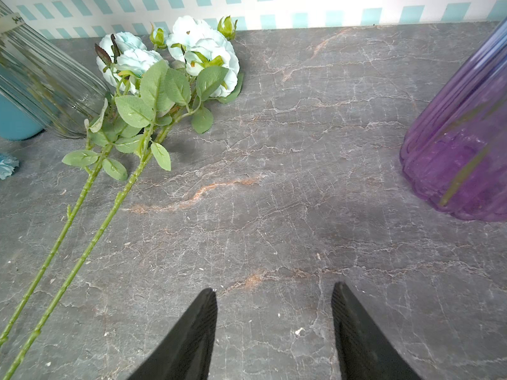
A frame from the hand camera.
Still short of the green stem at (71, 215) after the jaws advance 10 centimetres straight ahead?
Yes.
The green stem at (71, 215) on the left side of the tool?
Yes.
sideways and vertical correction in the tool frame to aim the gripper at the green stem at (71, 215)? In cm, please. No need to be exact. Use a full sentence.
To line the gripper up with the green stem at (71, 215) in its own frame, it should move 25 centimetres left and 6 centimetres down.
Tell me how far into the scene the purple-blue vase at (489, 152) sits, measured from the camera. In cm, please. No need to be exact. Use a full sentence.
The purple-blue vase sits 15 centimetres from the camera.
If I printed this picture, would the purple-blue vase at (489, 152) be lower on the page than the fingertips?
No.
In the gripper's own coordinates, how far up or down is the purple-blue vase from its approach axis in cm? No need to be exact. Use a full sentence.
In the end effector frame, the vertical misalignment between the approach axis and the purple-blue vase is 4 centimetres up.
